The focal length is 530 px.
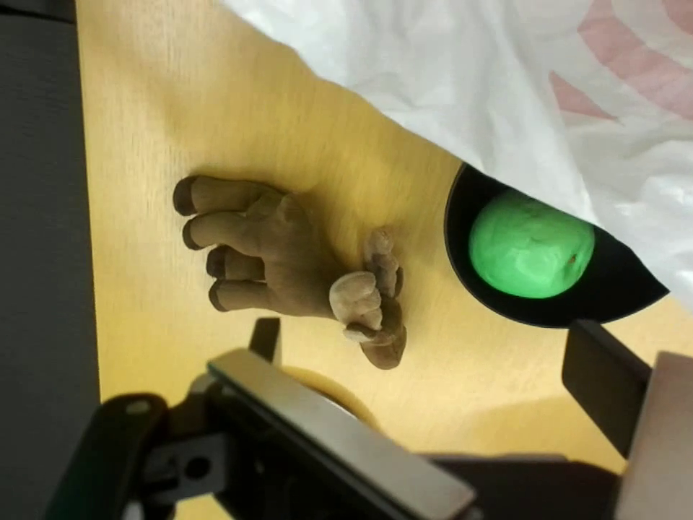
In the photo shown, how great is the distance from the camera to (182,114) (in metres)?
0.416

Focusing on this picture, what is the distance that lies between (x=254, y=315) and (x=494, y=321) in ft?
0.733

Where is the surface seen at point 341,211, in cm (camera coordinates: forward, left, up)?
(44.3, 0.4, 4.0)

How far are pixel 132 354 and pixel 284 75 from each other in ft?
1.140

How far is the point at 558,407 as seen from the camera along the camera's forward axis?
523mm

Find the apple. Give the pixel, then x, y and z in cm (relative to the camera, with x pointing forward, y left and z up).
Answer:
[531,245], at (33.8, -11.6, 0.9)

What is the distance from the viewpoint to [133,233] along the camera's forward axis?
18.94 inches

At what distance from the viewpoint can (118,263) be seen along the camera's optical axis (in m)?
0.502

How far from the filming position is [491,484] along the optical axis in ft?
0.286

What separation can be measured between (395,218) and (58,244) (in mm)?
1653

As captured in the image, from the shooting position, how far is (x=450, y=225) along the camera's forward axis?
1.212ft

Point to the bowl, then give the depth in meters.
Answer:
(619, 289), 0.400 meters

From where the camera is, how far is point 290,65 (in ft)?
1.269

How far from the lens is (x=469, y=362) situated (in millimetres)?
508

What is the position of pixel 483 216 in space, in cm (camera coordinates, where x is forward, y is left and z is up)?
(36.2, -9.2, 2.9)

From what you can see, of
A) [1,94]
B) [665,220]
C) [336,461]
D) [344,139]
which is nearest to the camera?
[336,461]

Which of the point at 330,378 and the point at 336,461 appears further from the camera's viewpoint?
the point at 330,378

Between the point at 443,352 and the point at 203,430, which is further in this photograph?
the point at 443,352

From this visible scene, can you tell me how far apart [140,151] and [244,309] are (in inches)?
6.34

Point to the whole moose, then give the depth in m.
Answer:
(287, 252), 0.407 m
